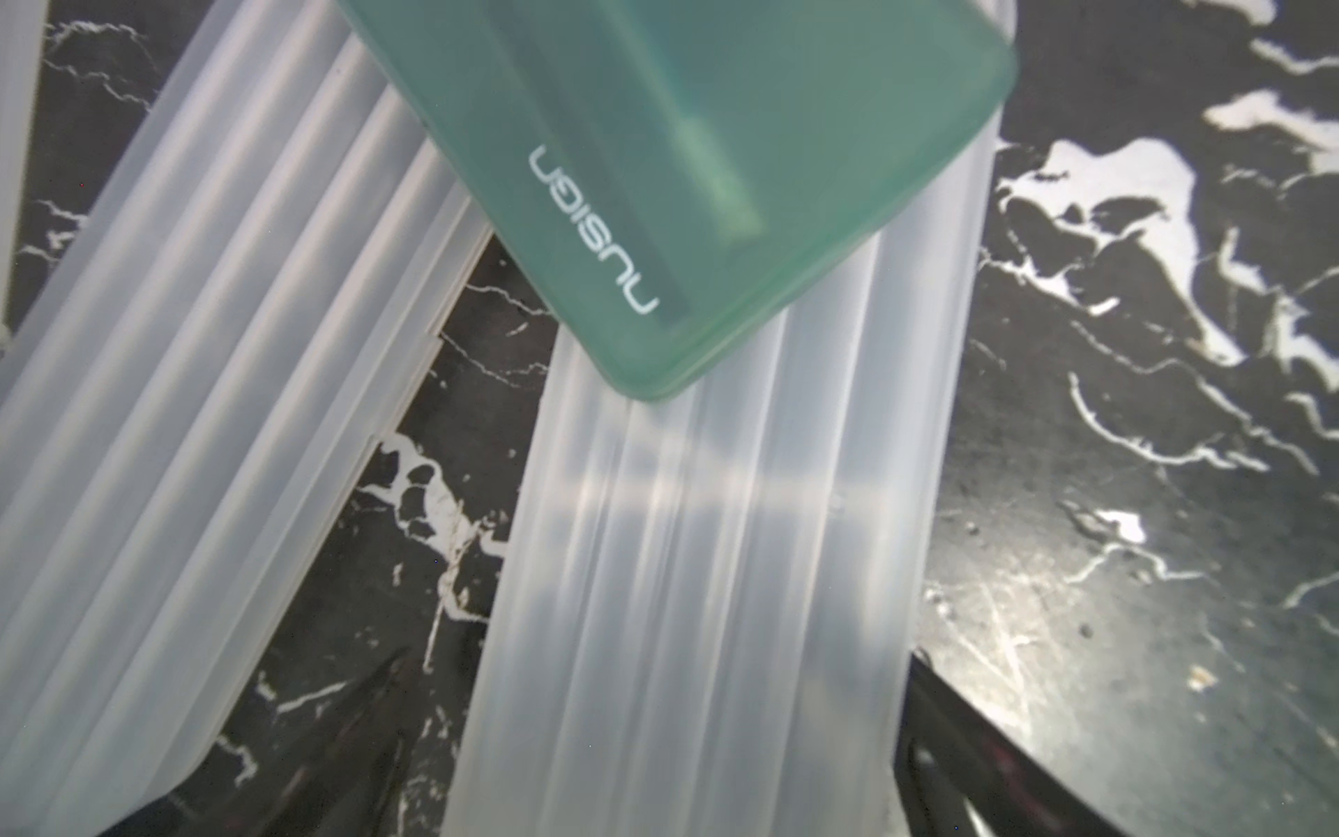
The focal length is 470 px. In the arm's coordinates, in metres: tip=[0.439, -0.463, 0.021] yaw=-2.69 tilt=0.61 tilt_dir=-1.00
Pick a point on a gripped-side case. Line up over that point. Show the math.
Gripped-side case: pixel (709, 579)
Spot straight below the gripper: (655, 670)
Gap right in the picture ≈ 0.012 m
Gap up in the picture ≈ 0.018 m
Picture right, in the arm's axes = (cos(yaw), sin(yaw)) = (cos(-2.69), sin(-2.69)) = (-0.900, -0.436)
Picture up, in the arm's axes = (-sin(yaw), cos(yaw)) = (0.436, -0.900)
Move = gap right × picture right + gap up × picture up = 0.012 × (-0.900, -0.436) + 0.018 × (0.436, -0.900) = (-0.003, -0.021) m
New position = tip + move = (0.439, -0.463) + (-0.003, -0.021) = (0.436, -0.484) m
Length of the move = √((-0.003)² + (-0.021)²) = 0.021 m
Already lined up (within 0.02 m)? 0.021 ≥ 0.02, so no
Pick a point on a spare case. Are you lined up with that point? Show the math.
Spare case: pixel (180, 361)
Spot straight below the gripper: (655, 670)
Gap right in the picture ≈ -0.102 m
Gap up in the picture ≈ 0.060 m
Picture right, in the arm's axes = (cos(yaw), sin(yaw)) = (cos(-2.69), sin(-2.69)) = (-0.900, -0.436)
Picture up, in the arm's axes = (-sin(yaw), cos(yaw)) = (0.436, -0.900)
Move = gap right × picture right + gap up × picture up = -0.102 × (-0.900, -0.436) + 0.060 × (0.436, -0.900) = (0.118, -0.010) m
New position = tip + move = (0.439, -0.463) + (0.118, -0.010) = (0.557, -0.473) m
Length of the move = √(0.118² + (-0.010)²) = 0.118 m
Lined up (within 0.02 m)? 0.118 ≥ 0.02, so no
